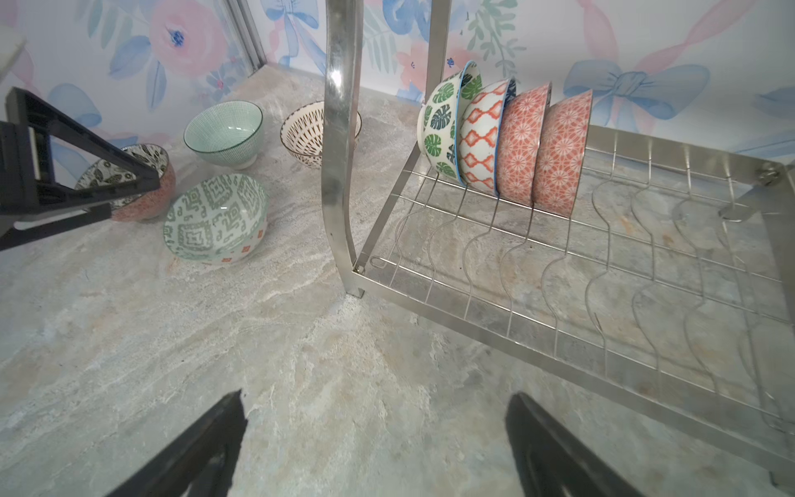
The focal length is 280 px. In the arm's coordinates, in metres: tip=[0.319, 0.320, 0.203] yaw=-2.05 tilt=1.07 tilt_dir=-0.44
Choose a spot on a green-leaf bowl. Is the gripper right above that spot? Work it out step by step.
Green-leaf bowl: at (443, 124)
Going straight down, the gripper lands at: (388, 435)
Offset right in the picture ~ 0.066 m
Offset up in the picture ~ 0.243 m
Picture right, in the arm's axes = (cos(yaw), sin(yaw)) = (cos(-2.05), sin(-2.05)) = (-0.461, -0.887)
Picture up, in the arm's axes = (-sin(yaw), cos(yaw)) = (0.887, -0.461)
Move = offset right * picture right + offset up * picture up = 0.066 * (-0.461, -0.887) + 0.243 * (0.887, -0.461) = (0.185, -0.171) m
New position = tip + move = (0.319, 0.320) + (0.185, -0.171) = (0.504, 0.149) m
Length of the move = sqrt(0.185**2 + (-0.171)**2) = 0.252 m
Lined up (within 0.02 m)? 0.252 >= 0.02, so no
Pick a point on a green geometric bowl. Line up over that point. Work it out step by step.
Green geometric bowl: at (215, 224)
Going straight down, the gripper lands at: (388, 435)
Offset right in the picture ~ -0.221 m
Offset up in the picture ~ 0.223 m
Picture right, in the arm's axes = (cos(yaw), sin(yaw)) = (cos(-2.05), sin(-2.05)) = (-0.461, -0.887)
Picture up, in the arm's axes = (-sin(yaw), cos(yaw)) = (0.887, -0.461)
Move = offset right * picture right + offset up * picture up = -0.221 * (-0.461, -0.887) + 0.223 * (0.887, -0.461) = (0.300, 0.093) m
New position = tip + move = (0.319, 0.320) + (0.300, 0.093) = (0.619, 0.413) m
Length of the move = sqrt(0.300**2 + 0.093**2) = 0.314 m
Lined up to begin with (within 0.02 m)? 0.314 >= 0.02, so no
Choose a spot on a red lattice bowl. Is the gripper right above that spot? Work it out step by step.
Red lattice bowl: at (477, 138)
Going straight down, the gripper lands at: (388, 435)
Offset right in the picture ~ 0.098 m
Offset up in the picture ~ 0.227 m
Picture right, in the arm's axes = (cos(yaw), sin(yaw)) = (cos(-2.05), sin(-2.05)) = (-0.461, -0.887)
Picture up, in the arm's axes = (-sin(yaw), cos(yaw)) = (0.887, -0.461)
Move = offset right * picture right + offset up * picture up = 0.098 * (-0.461, -0.887) + 0.227 * (0.887, -0.461) = (0.156, -0.192) m
New position = tip + move = (0.319, 0.320) + (0.156, -0.192) = (0.475, 0.128) m
Length of the move = sqrt(0.156**2 + (-0.192)**2) = 0.247 m
Lined up (within 0.02 m)? 0.247 >= 0.02, so no
